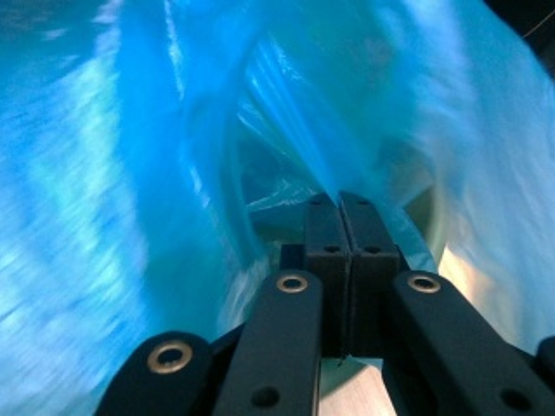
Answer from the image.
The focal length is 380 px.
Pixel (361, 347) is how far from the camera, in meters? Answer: approximately 0.085m
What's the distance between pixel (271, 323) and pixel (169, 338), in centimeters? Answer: approximately 1.8cm
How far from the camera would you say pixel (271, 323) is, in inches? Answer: approximately 2.6in
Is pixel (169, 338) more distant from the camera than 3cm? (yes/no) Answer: yes
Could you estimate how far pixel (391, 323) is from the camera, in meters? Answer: approximately 0.077m
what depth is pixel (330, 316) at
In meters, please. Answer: approximately 0.083m
